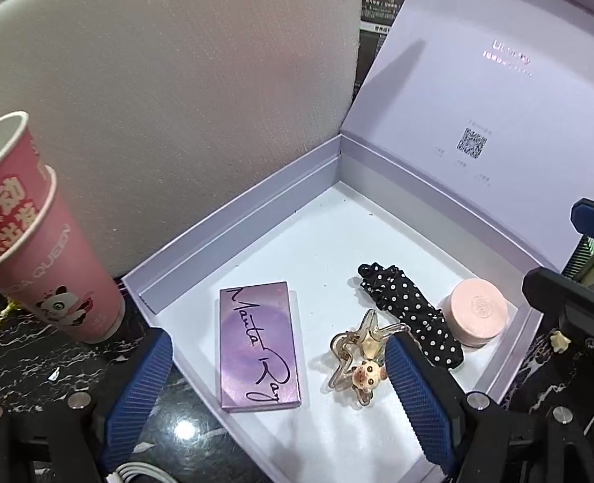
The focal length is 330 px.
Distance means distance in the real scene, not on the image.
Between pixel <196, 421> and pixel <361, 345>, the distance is 0.124 m.
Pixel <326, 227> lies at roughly 0.292 m from the camera.
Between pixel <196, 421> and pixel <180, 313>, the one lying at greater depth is pixel <180, 313>.
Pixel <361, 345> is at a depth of 0.197 m.
